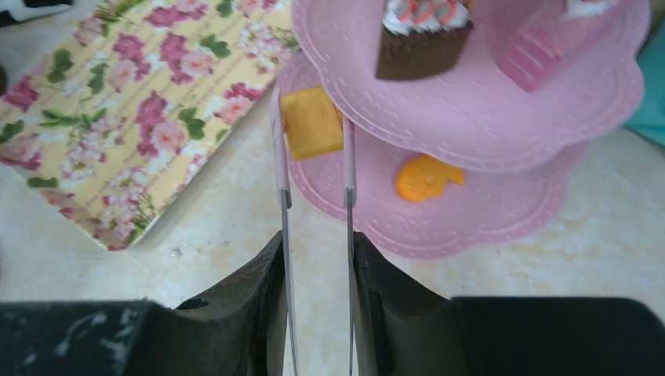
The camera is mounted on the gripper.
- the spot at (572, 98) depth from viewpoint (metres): 0.188
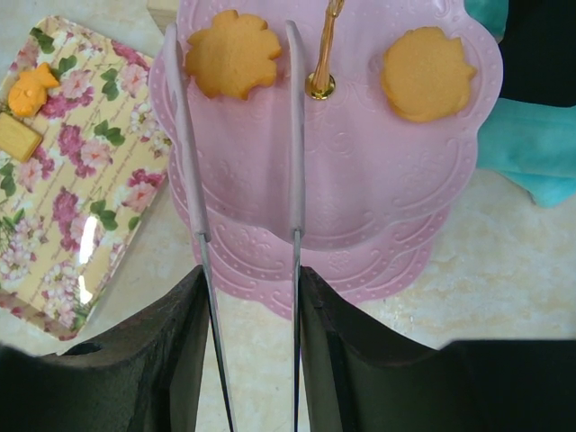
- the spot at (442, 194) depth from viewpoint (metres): 0.173
